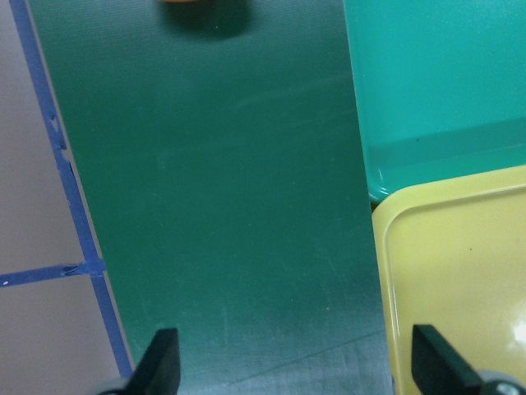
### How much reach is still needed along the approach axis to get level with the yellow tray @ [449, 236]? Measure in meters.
0.130 m.

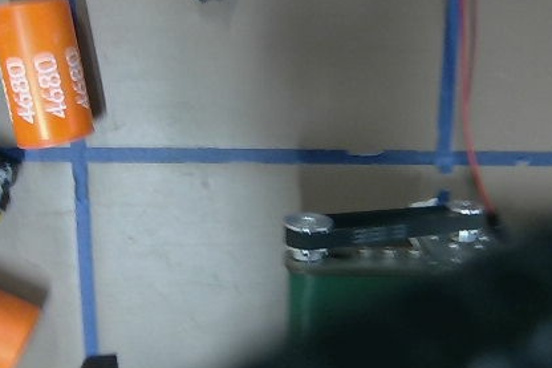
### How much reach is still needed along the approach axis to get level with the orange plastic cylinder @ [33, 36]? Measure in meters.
0.200 m.

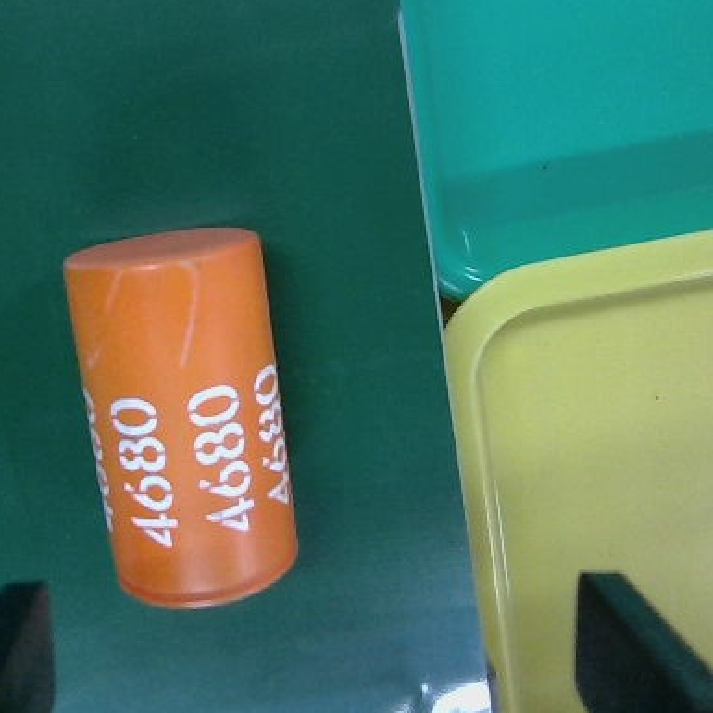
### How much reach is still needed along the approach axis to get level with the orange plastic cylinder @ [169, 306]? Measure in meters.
0.024 m.

